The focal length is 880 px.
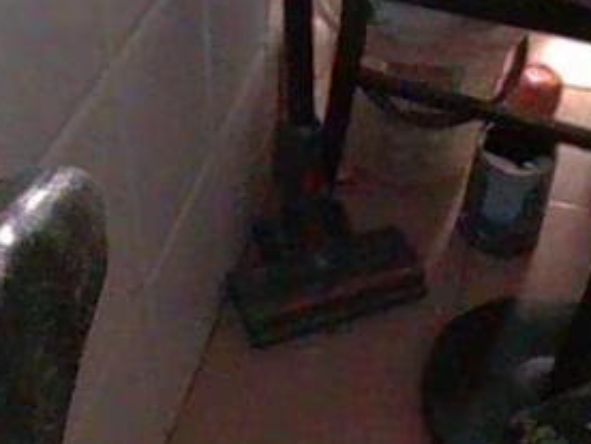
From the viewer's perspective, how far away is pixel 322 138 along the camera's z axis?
2.980 feet

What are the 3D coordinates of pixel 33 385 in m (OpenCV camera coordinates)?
(-0.023, 0.014, 0.078)

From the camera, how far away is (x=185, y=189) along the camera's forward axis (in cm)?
73.1

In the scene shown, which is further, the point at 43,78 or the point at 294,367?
the point at 294,367

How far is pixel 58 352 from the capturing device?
8.6 centimetres

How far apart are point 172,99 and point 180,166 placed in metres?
0.076

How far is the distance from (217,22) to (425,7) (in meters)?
0.225

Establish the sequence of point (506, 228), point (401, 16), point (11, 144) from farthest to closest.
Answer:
point (506, 228) → point (401, 16) → point (11, 144)

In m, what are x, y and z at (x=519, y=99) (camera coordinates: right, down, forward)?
(0.302, -0.165, 1.170)

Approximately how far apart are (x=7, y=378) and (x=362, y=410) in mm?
843

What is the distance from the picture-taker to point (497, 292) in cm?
98.0

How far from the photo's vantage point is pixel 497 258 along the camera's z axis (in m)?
1.011

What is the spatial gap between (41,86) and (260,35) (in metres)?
0.417

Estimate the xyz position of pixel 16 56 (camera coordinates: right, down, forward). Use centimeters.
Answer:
(-13.6, -8.0, 42.2)

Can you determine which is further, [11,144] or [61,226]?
[11,144]

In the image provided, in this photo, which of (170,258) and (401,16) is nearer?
(170,258)

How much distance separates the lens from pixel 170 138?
0.656m

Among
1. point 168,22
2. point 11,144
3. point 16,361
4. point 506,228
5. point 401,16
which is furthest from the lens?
point 506,228

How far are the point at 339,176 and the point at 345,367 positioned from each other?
0.809 feet

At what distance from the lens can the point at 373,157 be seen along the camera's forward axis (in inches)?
40.47

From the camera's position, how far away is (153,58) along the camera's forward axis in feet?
1.935

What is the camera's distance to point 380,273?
0.949 meters

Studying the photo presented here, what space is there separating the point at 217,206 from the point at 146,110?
9.61 inches
